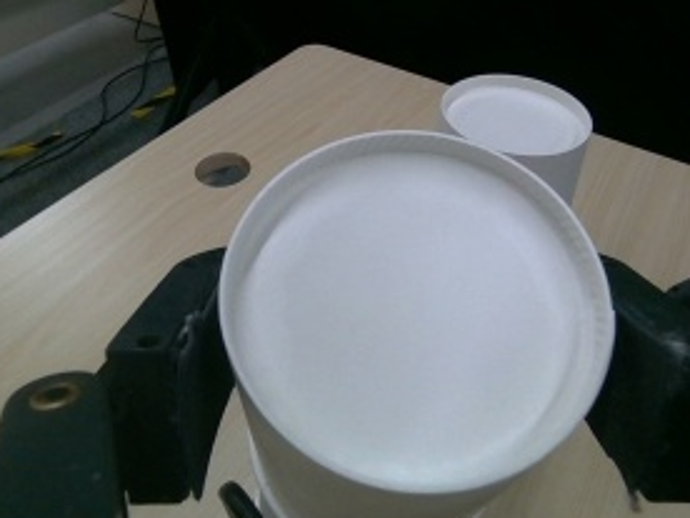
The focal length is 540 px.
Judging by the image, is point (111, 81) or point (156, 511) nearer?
point (156, 511)

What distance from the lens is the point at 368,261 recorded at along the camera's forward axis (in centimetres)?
8.2

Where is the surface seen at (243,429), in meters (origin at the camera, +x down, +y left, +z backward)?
(0.100, 0.060, -0.320)

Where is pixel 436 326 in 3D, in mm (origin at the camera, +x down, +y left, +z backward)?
(10, -13, -79)

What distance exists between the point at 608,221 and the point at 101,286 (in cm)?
40.1

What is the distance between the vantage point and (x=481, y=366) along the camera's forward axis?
76mm

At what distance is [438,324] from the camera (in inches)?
3.10

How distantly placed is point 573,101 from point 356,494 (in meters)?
0.176

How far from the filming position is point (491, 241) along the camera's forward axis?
85 millimetres

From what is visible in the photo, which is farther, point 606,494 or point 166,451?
point 606,494

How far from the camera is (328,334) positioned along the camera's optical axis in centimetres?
7.7

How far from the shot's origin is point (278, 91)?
57.5 cm

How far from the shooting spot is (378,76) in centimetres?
60.4

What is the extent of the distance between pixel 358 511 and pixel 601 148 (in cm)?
52.6

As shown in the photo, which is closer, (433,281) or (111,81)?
(433,281)

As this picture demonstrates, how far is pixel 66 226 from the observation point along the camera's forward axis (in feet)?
1.398

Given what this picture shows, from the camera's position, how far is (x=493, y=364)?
76 mm

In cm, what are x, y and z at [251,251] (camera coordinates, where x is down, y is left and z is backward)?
(-0.1, 1.4, -8.0)

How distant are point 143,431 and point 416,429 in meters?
0.036

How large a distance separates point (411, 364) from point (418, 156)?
1.30 inches

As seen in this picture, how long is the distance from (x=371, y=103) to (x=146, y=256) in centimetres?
28.5

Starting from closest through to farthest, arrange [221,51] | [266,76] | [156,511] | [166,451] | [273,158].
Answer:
[166,451] < [156,511] < [273,158] < [266,76] < [221,51]

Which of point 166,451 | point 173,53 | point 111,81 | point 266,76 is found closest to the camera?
point 166,451
